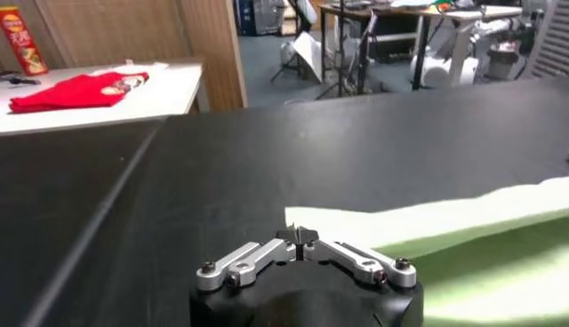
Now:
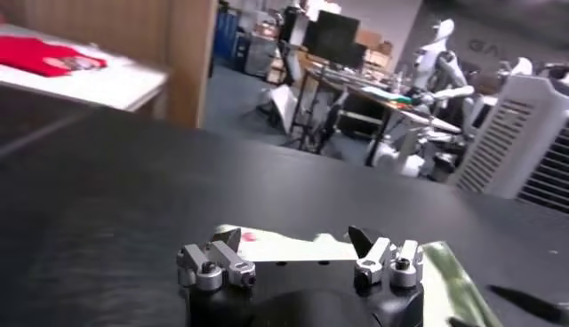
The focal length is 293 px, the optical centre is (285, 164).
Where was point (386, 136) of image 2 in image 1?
[426, 48]
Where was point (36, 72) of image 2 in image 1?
[100, 105]
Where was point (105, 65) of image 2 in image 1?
[147, 76]
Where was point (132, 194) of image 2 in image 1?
[241, 189]
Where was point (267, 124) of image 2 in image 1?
[298, 79]
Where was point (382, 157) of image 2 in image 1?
[429, 73]
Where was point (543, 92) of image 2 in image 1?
out of view
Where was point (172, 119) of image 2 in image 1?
[218, 106]
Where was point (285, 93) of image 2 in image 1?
[307, 41]
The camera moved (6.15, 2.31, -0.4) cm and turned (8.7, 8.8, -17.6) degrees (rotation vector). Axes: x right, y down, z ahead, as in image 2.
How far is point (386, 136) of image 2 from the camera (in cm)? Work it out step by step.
In image 1: (426, 48)
Lens distortion: small
Without the rotation = (426, 48) rotated by (-8.7, -8.8, 17.6) degrees = (389, 138)
Disparity in x = 389 − 386 = 3 px, too small to triangulate
Depth ≈ 339.3 cm
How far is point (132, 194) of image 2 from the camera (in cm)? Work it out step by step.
In image 1: (241, 189)
Lens distortion: small
Without the rotation = (241, 189) rotated by (-8.7, -8.8, 17.6) degrees = (180, 213)
Disparity in x = 180 − 132 = 48 px
Pixels from centre = 180 − 285 = -105 px
Depth = (focal length × move right − pixels from centre × move ahead) ÷ disparity = (293 × 6.15 − (-105) × (-0.4)) ÷ 48 = (1801.95 − 42) ÷ 48 = 1759.95 ÷ 48 = 36.7 cm
